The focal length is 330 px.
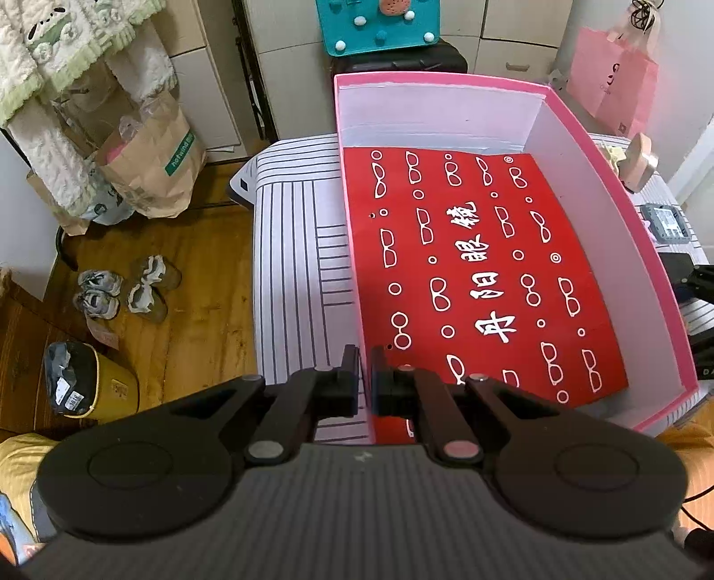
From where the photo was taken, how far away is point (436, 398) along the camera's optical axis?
83 mm

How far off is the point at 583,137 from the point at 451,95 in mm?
121

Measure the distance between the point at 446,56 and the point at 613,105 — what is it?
500 mm

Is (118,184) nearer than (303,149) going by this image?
No

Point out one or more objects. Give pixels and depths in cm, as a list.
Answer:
- red sheet (482, 277): 25.1 cm

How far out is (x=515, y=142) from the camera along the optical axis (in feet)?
0.999

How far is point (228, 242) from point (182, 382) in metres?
0.497

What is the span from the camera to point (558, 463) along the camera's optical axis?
0.050 metres

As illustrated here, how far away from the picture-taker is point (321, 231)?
0.289 metres

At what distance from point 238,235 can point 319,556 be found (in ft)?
3.792

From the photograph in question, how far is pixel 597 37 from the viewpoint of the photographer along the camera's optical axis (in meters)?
0.589

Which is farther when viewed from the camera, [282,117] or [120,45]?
[282,117]

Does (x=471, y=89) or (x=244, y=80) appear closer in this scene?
(x=471, y=89)

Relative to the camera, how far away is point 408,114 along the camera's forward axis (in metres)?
0.265

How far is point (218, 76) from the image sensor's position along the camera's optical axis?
911mm

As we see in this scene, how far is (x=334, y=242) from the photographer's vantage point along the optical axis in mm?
284

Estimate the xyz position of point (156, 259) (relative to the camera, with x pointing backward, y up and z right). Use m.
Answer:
(-0.995, 0.058, -0.701)

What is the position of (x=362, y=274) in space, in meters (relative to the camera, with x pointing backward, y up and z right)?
(-0.254, 0.002, 0.001)
